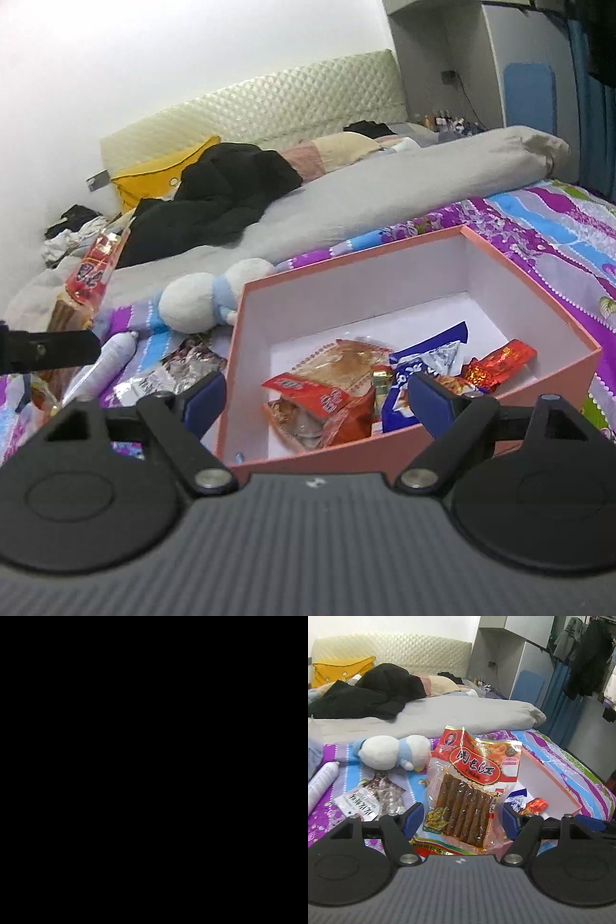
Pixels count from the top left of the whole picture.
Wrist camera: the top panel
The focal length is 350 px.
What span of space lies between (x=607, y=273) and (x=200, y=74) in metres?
2.092

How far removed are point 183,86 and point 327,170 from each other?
118.5cm

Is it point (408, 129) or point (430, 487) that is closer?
point (430, 487)

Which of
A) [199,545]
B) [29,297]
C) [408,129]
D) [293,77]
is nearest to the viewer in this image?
[199,545]

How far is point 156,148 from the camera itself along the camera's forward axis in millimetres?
1730

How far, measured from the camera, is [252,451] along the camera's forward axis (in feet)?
1.121

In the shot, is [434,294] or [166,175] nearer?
[434,294]

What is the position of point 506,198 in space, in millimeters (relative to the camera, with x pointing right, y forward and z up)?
(502, 758, 273)

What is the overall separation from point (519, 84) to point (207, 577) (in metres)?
2.053

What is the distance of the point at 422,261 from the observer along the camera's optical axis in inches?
19.77

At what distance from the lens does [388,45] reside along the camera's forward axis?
1.672 m

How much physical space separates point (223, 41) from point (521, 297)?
206.6 cm

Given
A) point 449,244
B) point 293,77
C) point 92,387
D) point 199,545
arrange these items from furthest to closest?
point 293,77 → point 92,387 → point 449,244 → point 199,545

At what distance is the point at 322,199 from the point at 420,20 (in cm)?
174.9

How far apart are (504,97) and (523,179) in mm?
1123

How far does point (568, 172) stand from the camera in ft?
5.850

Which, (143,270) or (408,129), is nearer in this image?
(143,270)

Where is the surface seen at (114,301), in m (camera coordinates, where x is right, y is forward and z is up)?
(-0.457, 0.742, 0.010)

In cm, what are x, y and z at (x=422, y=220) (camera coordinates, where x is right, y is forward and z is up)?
(23.9, 68.8, 18.1)

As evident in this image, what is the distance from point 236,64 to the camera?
1640mm

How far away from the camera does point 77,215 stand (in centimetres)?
178.7

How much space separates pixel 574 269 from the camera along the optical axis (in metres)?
0.441

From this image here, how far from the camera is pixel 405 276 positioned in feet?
1.683
